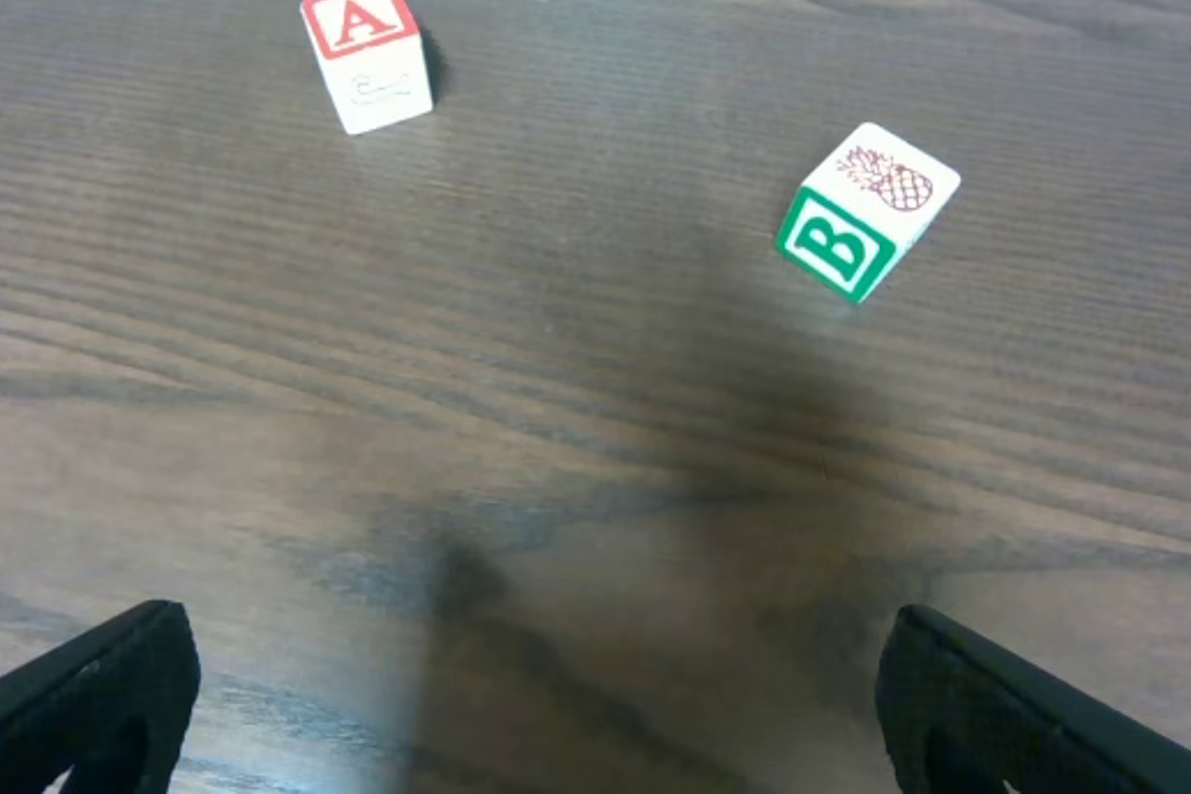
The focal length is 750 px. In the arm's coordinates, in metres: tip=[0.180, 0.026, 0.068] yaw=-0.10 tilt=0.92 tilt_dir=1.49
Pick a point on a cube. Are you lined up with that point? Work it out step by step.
Cube: at (880, 185)
Where the gripper would land if lowered vertically: (531, 692)
Error right in the picture ≈ 0.090 m
Error up in the picture ≈ 0.119 m
Picture right, in the arm's axes = (cos(yaw), sin(yaw)) = (cos(-0.10), sin(-0.10)) = (0.995, -0.100)
Picture up, in the arm's axes = (-sin(yaw), cos(yaw)) = (0.100, 0.995)
Move = error right · picture right + error up · picture up = 0.090 · (0.995, -0.100) + 0.119 · (0.100, 0.995) = (0.101, 0.109) m
Target = tip + move = (0.180, 0.026) + (0.101, 0.109) = (0.281, 0.135) m
Distance to move = √(0.101² + 0.109²) = 0.149 m
Lined up (within 0.02 m)? 0.149 ≥ 0.02, so no
